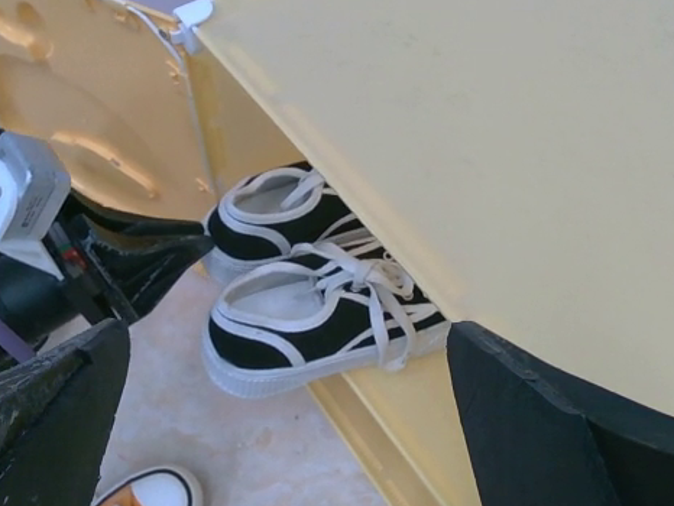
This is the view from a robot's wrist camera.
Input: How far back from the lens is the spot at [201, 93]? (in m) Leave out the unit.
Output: 0.390
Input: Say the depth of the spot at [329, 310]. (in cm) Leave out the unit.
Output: 37.9
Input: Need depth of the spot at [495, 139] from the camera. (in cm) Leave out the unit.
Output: 28.8
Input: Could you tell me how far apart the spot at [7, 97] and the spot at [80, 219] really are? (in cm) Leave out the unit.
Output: 33.9
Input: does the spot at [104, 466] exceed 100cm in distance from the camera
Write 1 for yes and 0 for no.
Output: 0
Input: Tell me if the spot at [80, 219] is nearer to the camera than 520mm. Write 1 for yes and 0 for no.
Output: 1
